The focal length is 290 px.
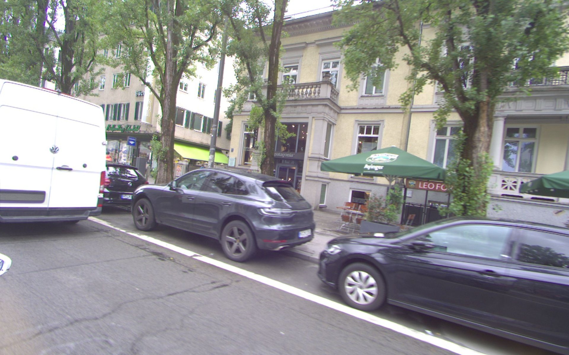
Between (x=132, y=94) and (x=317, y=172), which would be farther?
(x=132, y=94)

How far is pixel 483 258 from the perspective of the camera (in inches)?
128

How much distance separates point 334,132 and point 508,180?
27.5ft

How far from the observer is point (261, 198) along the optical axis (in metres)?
5.24

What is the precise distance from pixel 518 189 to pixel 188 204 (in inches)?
469

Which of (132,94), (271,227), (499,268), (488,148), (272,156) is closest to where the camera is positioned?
(499,268)

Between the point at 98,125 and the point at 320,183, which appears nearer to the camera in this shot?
the point at 98,125

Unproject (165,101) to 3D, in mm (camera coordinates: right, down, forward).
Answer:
(-5914, -3985, 14364)

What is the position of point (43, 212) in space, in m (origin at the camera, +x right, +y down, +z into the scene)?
(-4.18, 0.45, 5.05)

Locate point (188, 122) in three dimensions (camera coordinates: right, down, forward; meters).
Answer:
(-9.35, -5.80, 27.97)

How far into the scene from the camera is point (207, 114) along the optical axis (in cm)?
2995

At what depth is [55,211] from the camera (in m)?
5.19

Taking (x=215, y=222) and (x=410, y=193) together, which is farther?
(x=410, y=193)

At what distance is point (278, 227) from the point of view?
198 inches

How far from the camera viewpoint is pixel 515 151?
12.6m

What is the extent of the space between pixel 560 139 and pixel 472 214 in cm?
792

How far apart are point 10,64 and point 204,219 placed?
22167mm

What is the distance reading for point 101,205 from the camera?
5.89 metres

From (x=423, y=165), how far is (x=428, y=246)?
491cm

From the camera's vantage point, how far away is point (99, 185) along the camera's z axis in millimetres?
5827

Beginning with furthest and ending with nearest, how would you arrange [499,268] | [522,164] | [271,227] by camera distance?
1. [522,164]
2. [271,227]
3. [499,268]

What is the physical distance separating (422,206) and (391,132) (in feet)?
12.9

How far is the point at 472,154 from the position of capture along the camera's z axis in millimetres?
7541
